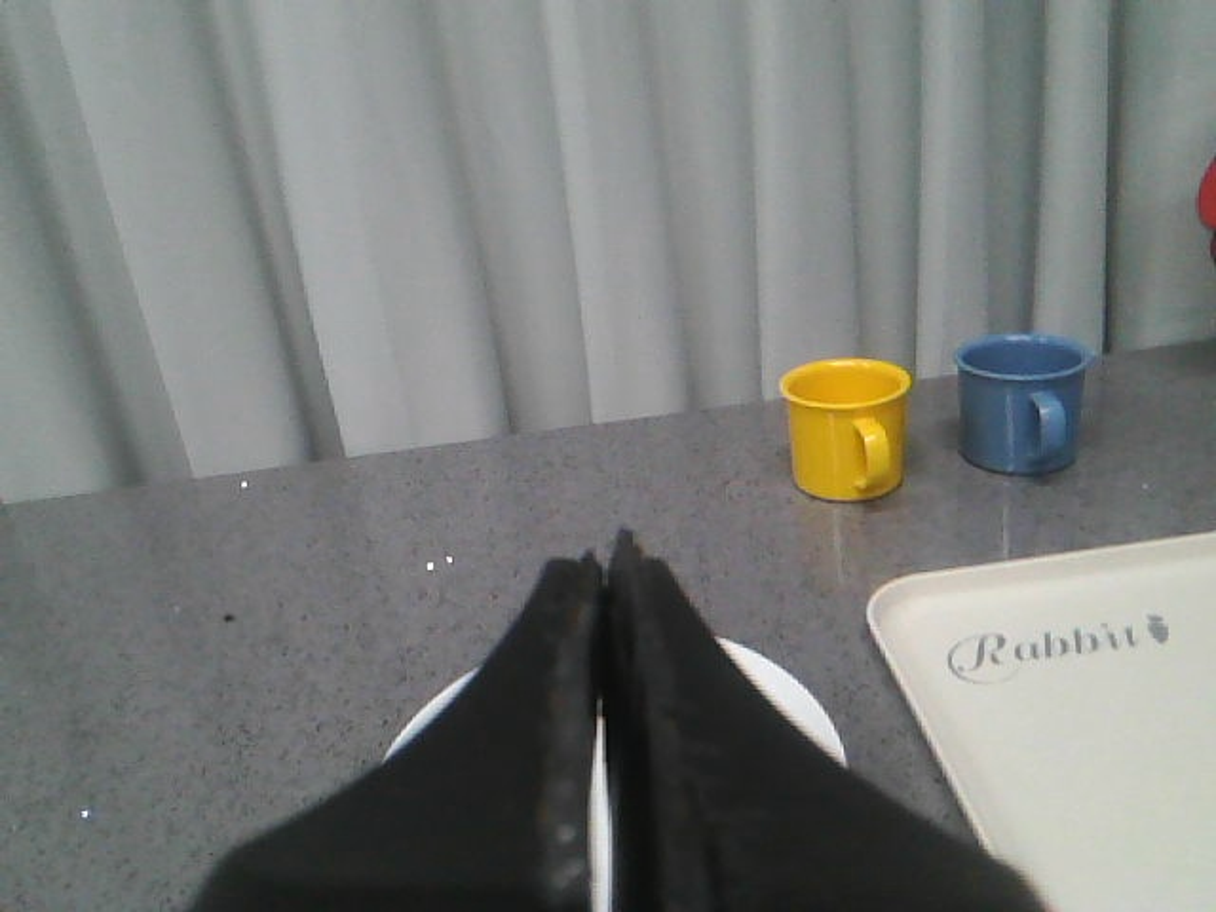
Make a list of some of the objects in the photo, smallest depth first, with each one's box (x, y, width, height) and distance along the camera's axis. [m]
- cream tray: [868, 534, 348, 378], 0.389 m
- white plate: [386, 638, 460, 274], 0.397 m
- yellow mug: [781, 357, 131, 145], 0.549 m
- blue mug: [956, 334, 138, 141], 0.556 m
- gray curtain: [0, 0, 1216, 500], 0.687 m

